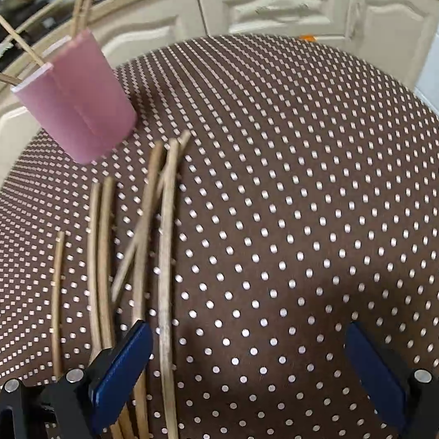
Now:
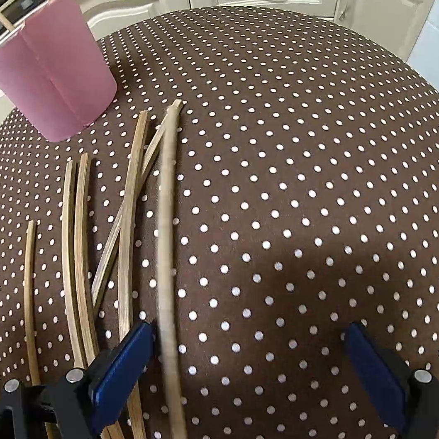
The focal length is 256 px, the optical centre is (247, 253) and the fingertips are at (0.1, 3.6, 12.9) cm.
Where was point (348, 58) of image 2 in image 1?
[344, 86]
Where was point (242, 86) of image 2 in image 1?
[244, 118]
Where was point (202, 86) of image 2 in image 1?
[209, 118]
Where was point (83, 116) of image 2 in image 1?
[106, 141]
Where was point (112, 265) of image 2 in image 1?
[129, 271]
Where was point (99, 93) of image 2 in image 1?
[120, 121]
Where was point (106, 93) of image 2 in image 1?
[125, 122]
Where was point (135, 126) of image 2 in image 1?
[151, 154]
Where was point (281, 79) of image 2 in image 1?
[279, 111]
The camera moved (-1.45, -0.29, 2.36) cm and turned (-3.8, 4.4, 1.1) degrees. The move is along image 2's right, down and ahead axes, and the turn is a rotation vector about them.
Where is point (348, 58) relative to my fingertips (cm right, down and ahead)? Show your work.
Match in image 1: (344, 86)
Lens distortion: too large to triangulate
Estimated depth: about 15.5 cm
Right of the camera: about 8.4 cm
Down from the camera: about -16.3 cm
From the fingertips = (right, down, depth) - fingertips = (8.4, -16.3, 15.5) - (0.1, 3.6, 12.9) = (8.3, -19.9, 2.6) cm
Between the fingers? no
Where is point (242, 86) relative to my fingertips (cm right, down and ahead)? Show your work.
Match in image 1: (244, 118)
Lens distortion: large, but it has little effect on this depth
Corrected for the turn = (244, 118) rotated by (3.8, -4.4, -1.1) degrees = (221, 95)
Disparity in x = 221 - 242 = -21 px
Pixels from centre = 221 - 247 = -26 px
Depth = (focal length * move right - pixels from centre * move ahead) / disparity = (256 * (-1.45) - (-26) * 2.36) / (-21) = (-371.2 - (-61.36)) / (-21) = -309.84 / (-21) = 14.8 cm
Right of the camera: about -0.3 cm
Down from the camera: about -11.5 cm
From the fingertips = (right, down, depth) - fingertips = (-0.3, -11.5, 14.8) - (0.1, 3.6, 12.9) = (-0.4, -15.1, 1.9) cm
Between the fingers? no
